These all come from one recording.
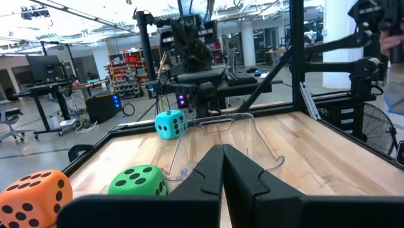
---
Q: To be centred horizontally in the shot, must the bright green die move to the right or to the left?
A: Right
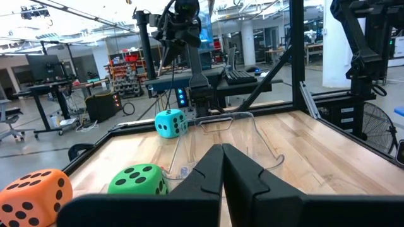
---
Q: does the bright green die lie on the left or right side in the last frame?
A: Left
